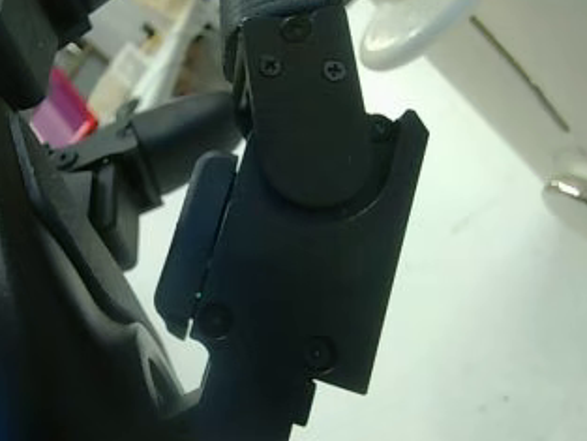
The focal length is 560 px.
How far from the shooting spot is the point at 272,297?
76 millimetres

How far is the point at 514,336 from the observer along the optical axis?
282mm

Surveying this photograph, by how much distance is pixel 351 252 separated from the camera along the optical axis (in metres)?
0.08

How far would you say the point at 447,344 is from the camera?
303 millimetres

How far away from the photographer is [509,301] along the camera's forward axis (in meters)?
0.30

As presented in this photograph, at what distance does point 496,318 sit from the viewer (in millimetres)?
296

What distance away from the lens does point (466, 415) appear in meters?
0.27
